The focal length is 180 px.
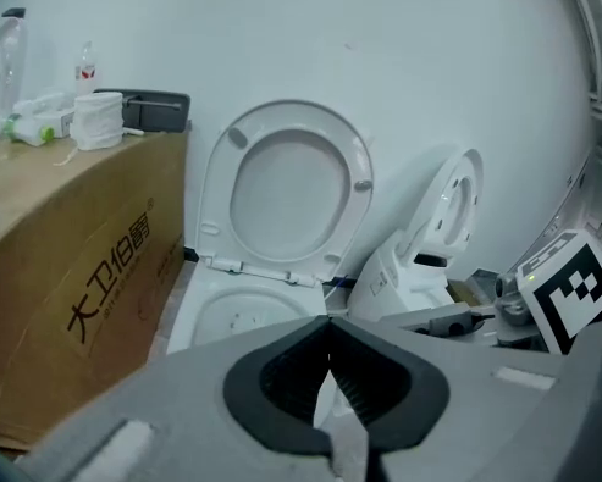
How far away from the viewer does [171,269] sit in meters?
0.706

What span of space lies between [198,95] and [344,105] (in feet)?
1.539

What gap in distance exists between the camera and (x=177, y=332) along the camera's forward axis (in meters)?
0.324

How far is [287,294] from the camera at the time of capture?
499 mm

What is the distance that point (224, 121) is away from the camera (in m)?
0.513

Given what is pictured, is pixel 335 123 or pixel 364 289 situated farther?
pixel 364 289

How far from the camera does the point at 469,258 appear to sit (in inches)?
44.32

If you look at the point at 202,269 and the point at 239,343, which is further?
the point at 202,269

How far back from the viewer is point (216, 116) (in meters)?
0.499

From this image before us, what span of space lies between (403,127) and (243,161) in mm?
597

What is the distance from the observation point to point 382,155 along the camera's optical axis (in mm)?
614

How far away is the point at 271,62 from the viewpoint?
40.7cm

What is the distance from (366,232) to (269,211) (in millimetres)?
589

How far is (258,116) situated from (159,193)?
39.0cm

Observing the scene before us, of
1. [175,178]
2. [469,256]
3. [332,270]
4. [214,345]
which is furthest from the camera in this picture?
[469,256]

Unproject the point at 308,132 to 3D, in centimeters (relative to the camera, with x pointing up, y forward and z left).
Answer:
(19.7, 30.3, -0.9)

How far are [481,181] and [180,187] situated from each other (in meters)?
1.280

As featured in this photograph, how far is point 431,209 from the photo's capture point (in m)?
0.559

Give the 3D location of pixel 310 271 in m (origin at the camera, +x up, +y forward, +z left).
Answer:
(-0.083, 0.495, -0.026)

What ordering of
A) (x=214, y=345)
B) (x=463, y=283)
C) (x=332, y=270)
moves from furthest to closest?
(x=463, y=283) → (x=332, y=270) → (x=214, y=345)

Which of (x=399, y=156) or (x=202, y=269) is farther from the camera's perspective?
(x=399, y=156)

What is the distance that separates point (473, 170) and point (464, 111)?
10.45 inches

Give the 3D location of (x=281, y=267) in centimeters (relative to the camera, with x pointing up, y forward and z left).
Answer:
(-7.1, 48.5, 5.2)
